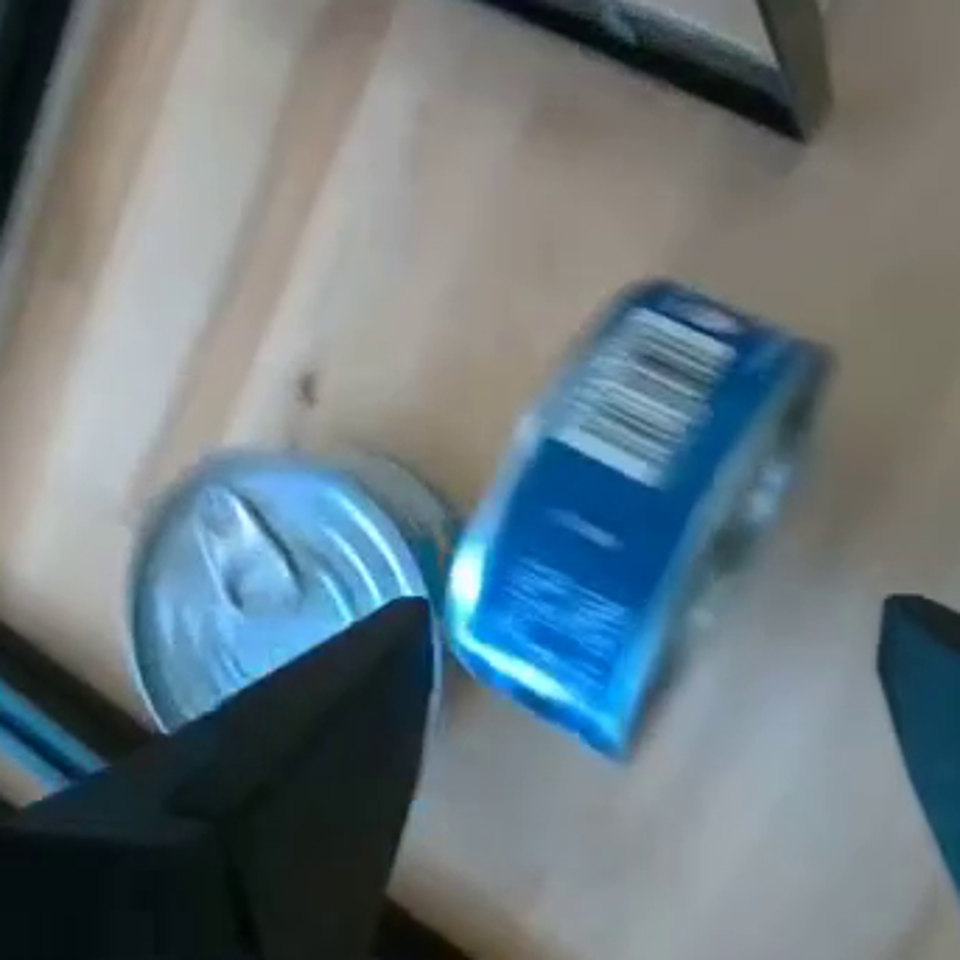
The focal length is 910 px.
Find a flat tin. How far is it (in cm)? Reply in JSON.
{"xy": [286, 575], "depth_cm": 20.9}
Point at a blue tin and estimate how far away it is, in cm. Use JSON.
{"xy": [622, 519], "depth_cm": 13.6}
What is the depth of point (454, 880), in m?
0.24
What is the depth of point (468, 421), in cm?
22.6
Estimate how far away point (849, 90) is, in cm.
19.2
